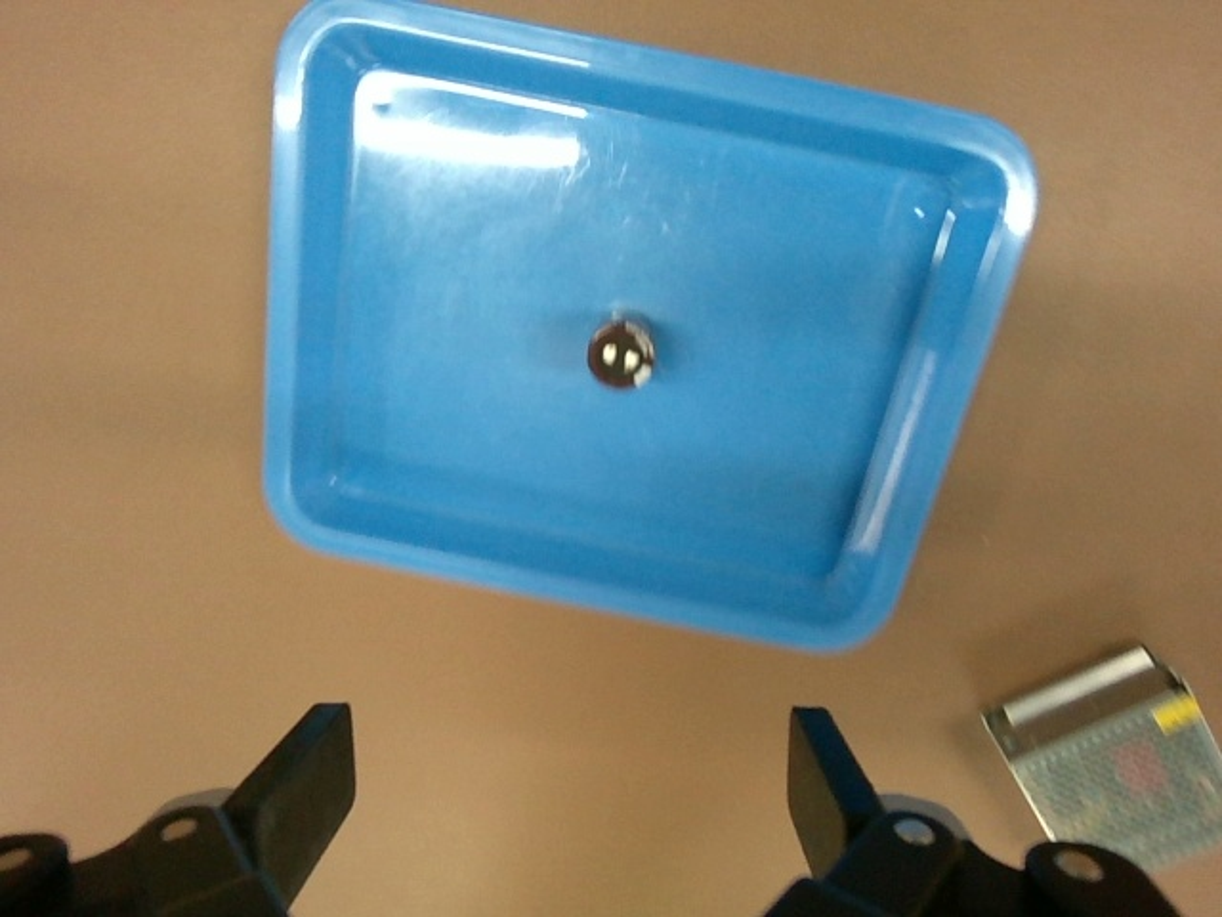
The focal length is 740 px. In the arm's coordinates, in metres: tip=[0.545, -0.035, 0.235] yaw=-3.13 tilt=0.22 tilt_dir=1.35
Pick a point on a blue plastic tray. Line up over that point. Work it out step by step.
Blue plastic tray: at (493, 186)
Where the gripper would land: (620, 447)
Error right in the picture ≈ -0.058 m
Error up in the picture ≈ 0.131 m
Picture right, in the arm's axes = (cos(yaw), sin(yaw)) = (cos(-3.13), sin(-3.13)) = (-1.000, -0.012)
Picture up, in the arm's axes = (-sin(yaw), cos(yaw)) = (0.012, -1.000)
Move = error right × picture right + error up × picture up = -0.058 × (-1.000, -0.012) + 0.131 × (0.012, -1.000) = (0.060, -0.130) m
Goal = tip + move = (0.545, -0.035) + (0.060, -0.130) = (0.605, -0.165) m
Length of the move = √(0.060² + (-0.130)²) = 0.143 m
Already lined up (within 0.02 m)? 0.143 ≥ 0.02, so no
